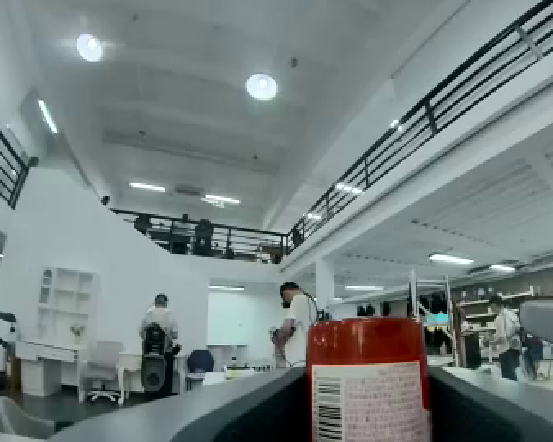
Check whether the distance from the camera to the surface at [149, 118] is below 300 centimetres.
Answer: No
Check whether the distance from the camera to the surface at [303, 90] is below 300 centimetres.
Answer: No
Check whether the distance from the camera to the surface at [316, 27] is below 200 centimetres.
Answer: No
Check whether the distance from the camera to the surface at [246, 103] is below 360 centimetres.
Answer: No
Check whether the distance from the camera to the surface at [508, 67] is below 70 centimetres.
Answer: No
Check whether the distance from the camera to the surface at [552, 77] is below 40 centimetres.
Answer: No
